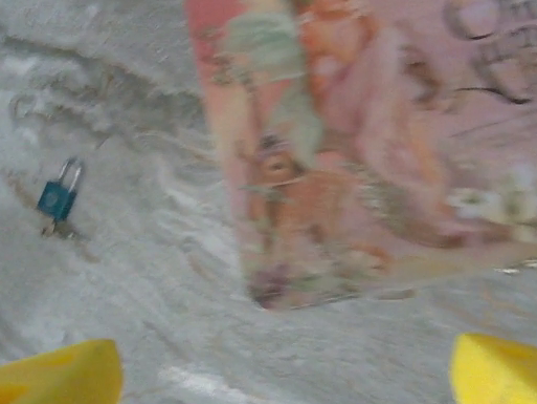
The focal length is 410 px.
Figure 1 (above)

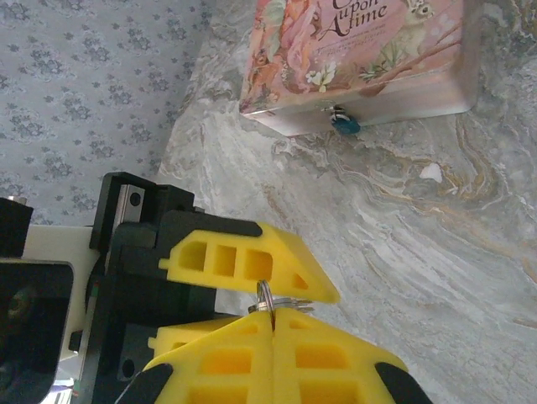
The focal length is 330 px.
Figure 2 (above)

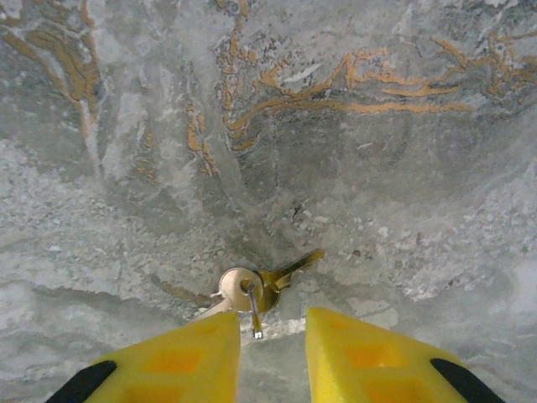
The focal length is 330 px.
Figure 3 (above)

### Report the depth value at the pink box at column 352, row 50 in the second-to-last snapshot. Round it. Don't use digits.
thirty-one centimetres

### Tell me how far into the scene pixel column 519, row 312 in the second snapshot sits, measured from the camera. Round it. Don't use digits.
twenty-six centimetres

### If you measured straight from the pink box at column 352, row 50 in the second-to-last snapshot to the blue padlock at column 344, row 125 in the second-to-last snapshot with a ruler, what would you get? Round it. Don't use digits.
eight centimetres

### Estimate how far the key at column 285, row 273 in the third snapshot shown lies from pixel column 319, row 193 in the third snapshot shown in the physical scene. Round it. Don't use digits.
three centimetres

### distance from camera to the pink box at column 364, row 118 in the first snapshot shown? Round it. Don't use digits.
nineteen centimetres

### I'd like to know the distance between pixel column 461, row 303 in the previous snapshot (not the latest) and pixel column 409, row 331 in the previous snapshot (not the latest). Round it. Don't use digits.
six centimetres

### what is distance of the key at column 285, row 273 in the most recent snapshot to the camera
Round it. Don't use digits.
ten centimetres

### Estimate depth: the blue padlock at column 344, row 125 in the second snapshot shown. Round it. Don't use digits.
thirty-six centimetres

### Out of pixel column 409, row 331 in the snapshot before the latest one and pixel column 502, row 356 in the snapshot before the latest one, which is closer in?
pixel column 502, row 356 in the snapshot before the latest one

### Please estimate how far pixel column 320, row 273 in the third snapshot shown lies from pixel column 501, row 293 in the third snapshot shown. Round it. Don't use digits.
six centimetres

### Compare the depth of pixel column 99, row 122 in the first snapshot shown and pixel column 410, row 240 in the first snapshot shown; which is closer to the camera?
pixel column 410, row 240 in the first snapshot shown

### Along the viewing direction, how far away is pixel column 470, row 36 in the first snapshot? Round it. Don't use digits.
eighteen centimetres

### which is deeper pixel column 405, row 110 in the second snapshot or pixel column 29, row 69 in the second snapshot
pixel column 29, row 69 in the second snapshot

